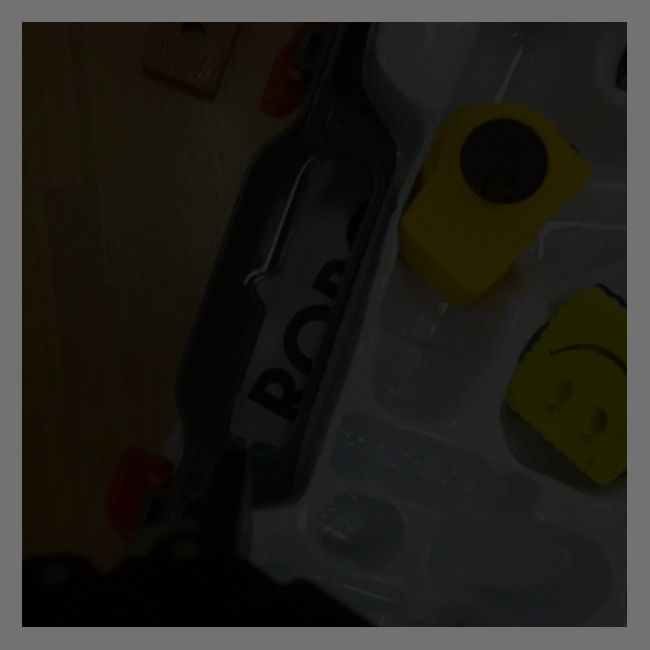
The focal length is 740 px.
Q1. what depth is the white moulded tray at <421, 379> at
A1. 10.1 inches

